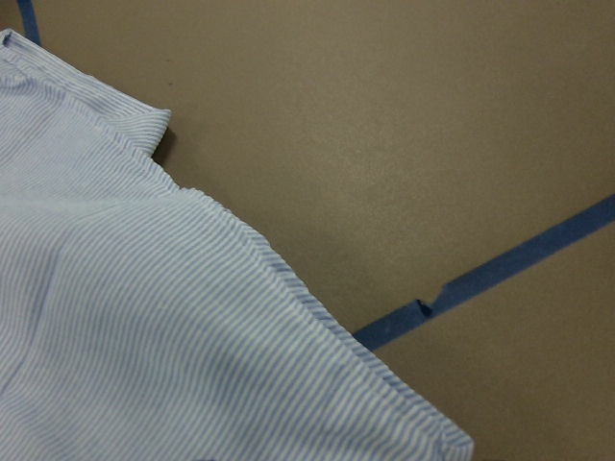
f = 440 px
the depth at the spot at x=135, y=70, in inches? Around 10.8 in.
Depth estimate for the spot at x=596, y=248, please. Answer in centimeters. About 17.7 cm.
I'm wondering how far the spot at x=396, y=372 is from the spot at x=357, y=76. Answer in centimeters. My estimate is 15.6 cm.
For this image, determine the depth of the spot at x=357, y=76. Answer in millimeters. Somewhere near 241 mm.
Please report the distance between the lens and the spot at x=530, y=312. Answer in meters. The camera is 0.170 m from the spot at x=530, y=312.
